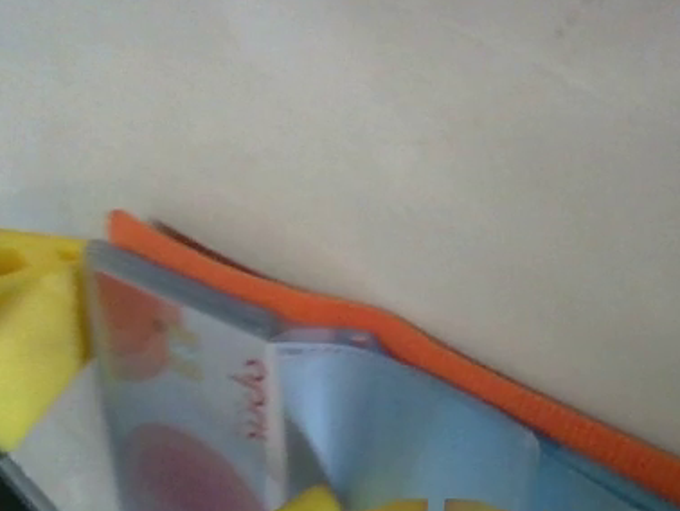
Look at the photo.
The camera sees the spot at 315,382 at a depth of 0.121 m.
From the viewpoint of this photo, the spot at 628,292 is 0.091 m away.
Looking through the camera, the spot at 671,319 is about 0.087 m away.
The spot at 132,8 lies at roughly 0.155 m from the camera.
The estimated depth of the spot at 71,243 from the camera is 0.176 m.
